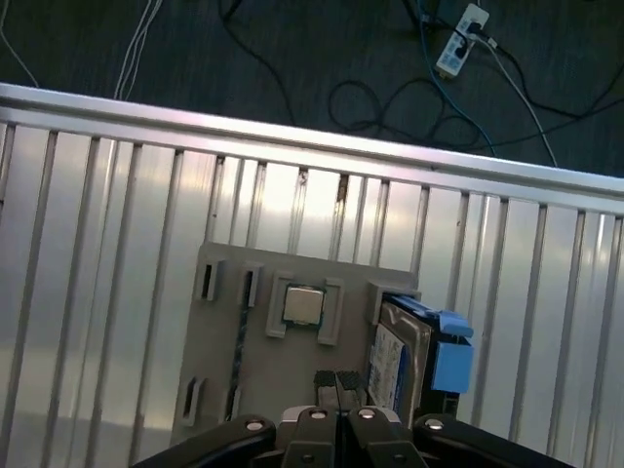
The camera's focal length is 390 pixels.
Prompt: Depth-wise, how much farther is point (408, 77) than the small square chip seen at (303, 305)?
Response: about 0.88 meters

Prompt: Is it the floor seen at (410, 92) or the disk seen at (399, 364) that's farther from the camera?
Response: the floor

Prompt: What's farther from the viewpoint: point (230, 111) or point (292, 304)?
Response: point (230, 111)

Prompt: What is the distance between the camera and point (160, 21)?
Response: about 1.21 meters

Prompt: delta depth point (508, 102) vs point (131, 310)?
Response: about 0.88 meters

